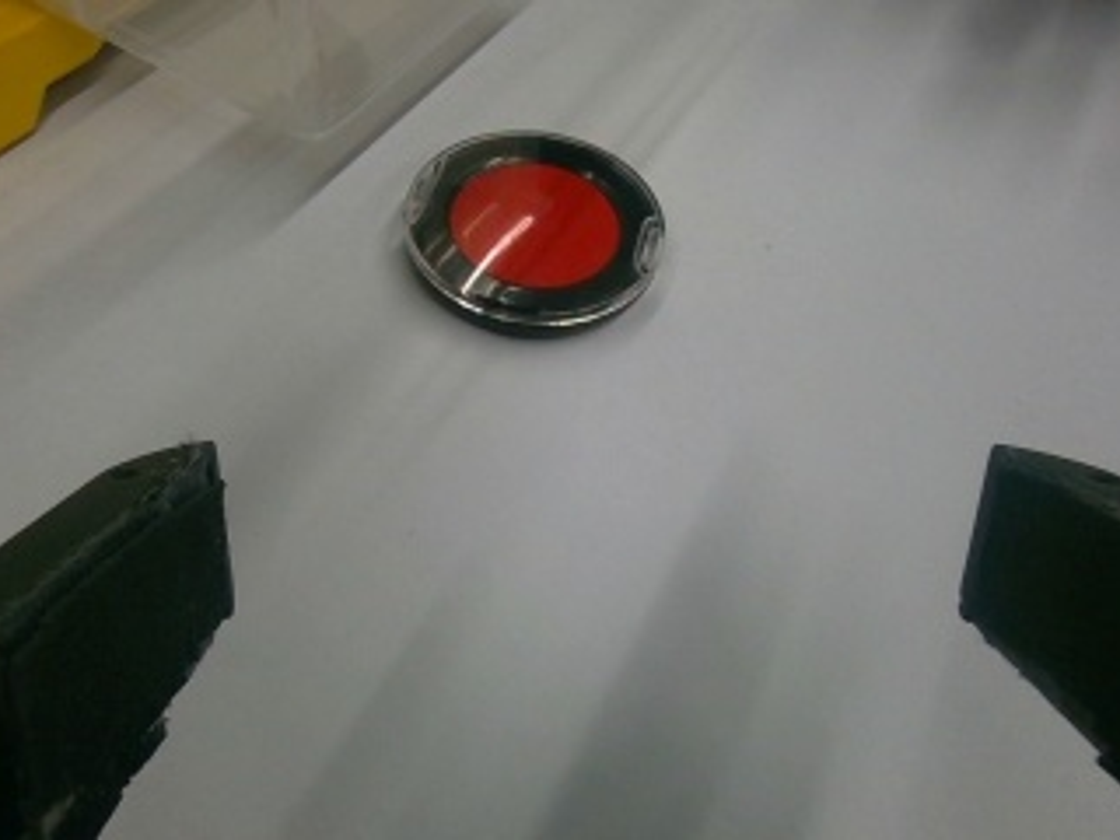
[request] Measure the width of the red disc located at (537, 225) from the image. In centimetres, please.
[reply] 4.0
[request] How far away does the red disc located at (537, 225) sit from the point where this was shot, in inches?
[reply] 7.2
